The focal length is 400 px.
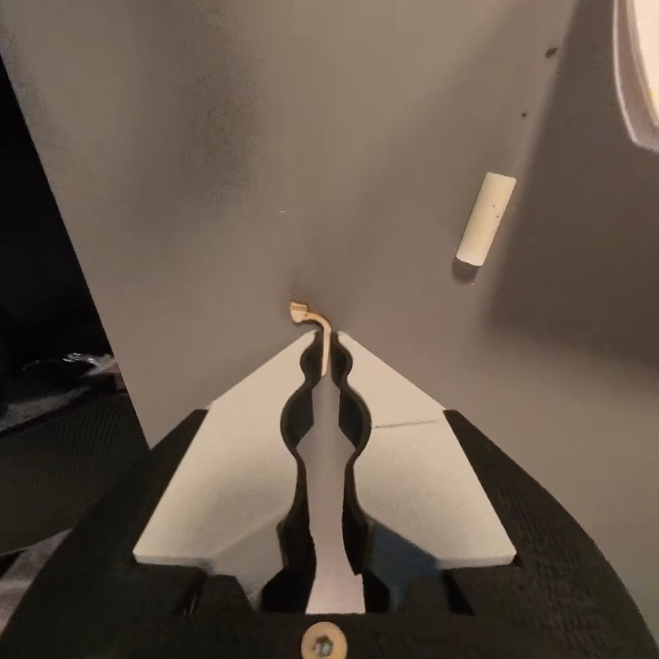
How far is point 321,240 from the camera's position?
5.63 inches

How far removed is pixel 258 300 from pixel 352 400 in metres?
0.07

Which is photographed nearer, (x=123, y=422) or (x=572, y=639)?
(x=572, y=639)

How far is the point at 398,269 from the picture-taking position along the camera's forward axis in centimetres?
14.6

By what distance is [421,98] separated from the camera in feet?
0.42

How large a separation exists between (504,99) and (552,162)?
25 mm

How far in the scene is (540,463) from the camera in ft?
0.57

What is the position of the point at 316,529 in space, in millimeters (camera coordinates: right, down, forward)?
(-7, 103, 192)

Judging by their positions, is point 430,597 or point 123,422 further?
point 123,422

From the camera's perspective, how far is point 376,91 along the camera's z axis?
12.8 centimetres

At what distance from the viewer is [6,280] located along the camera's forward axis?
0.814 feet

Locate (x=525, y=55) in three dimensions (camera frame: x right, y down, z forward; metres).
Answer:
(0.056, -0.077, 0.124)

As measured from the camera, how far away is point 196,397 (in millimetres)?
166

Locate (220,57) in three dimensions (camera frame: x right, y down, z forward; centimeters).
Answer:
(-3.2, -7.8, 12.6)

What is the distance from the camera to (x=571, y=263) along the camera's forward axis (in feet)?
0.47

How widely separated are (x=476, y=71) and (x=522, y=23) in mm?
15

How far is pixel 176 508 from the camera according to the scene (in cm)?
6.9

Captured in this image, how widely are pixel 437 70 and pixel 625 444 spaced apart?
16.5cm

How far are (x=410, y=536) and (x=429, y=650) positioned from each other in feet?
0.06

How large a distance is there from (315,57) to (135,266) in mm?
90
